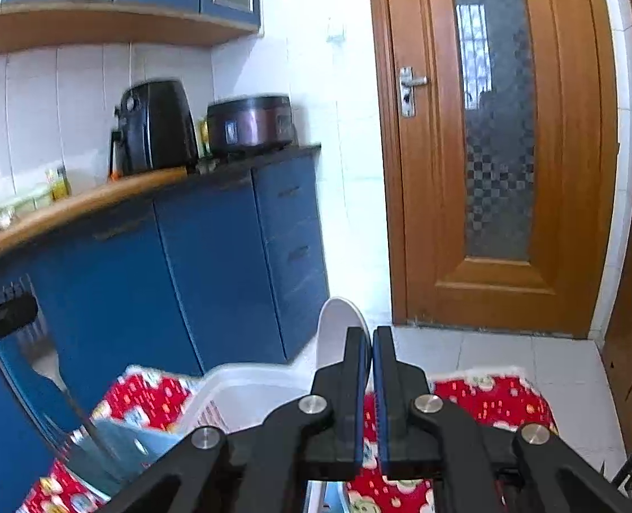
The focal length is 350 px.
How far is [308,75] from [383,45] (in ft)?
1.078

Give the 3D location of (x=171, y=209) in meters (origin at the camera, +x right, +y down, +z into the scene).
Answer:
(-0.348, -0.110, 0.773)

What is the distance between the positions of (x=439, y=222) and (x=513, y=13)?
33.17 inches

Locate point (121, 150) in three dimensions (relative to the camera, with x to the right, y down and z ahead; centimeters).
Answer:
(-58.8, -30.2, 87.8)

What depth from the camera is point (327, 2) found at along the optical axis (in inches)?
42.97

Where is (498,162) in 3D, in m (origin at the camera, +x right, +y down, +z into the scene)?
(0.632, -0.333, 1.057)

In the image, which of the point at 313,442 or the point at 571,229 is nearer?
the point at 313,442

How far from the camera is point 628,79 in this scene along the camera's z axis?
687mm

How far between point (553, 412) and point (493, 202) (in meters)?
0.776

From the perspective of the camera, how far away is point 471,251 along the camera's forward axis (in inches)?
48.27

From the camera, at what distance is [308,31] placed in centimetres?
117.5

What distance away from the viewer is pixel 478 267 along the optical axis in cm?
122.7

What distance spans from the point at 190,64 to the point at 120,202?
1013 millimetres

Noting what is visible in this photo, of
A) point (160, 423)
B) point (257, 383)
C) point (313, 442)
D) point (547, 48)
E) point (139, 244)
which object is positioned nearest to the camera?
point (313, 442)

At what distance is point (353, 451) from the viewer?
0.067m

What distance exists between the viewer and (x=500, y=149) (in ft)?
3.406

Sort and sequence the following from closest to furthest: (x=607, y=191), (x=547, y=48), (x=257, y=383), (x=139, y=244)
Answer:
(x=257, y=383), (x=139, y=244), (x=547, y=48), (x=607, y=191)

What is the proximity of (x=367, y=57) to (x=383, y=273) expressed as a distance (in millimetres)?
874

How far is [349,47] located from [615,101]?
996 mm

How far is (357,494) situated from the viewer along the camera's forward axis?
268mm

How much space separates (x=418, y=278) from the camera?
1.358m

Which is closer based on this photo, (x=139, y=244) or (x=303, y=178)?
(x=139, y=244)
